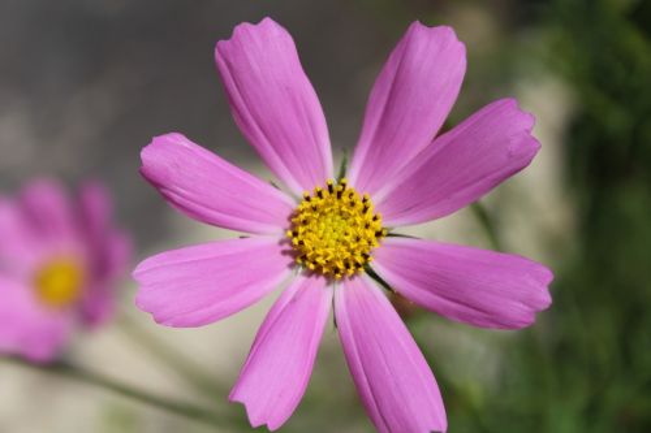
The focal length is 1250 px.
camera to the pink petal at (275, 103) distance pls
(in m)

Approx. 0.200 m

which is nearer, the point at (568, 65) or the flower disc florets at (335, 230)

The flower disc florets at (335, 230)

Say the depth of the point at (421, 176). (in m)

Approx. 0.203 m

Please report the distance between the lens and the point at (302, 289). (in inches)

Approx. 8.2 in

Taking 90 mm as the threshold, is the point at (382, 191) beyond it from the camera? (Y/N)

Y

